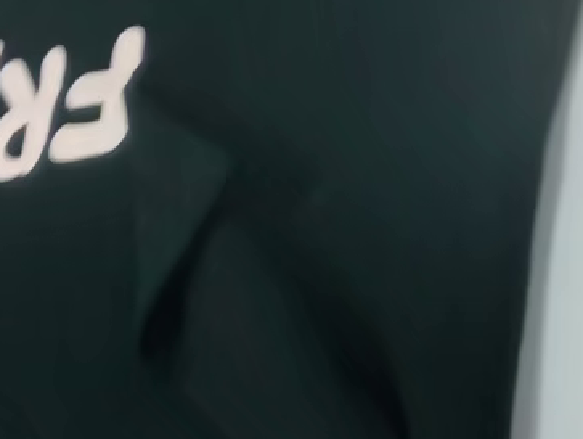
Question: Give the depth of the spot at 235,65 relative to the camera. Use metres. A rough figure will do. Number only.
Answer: 0.33

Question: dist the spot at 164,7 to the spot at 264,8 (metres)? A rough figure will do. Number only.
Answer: 0.05

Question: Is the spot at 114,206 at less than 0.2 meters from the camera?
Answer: Nope.

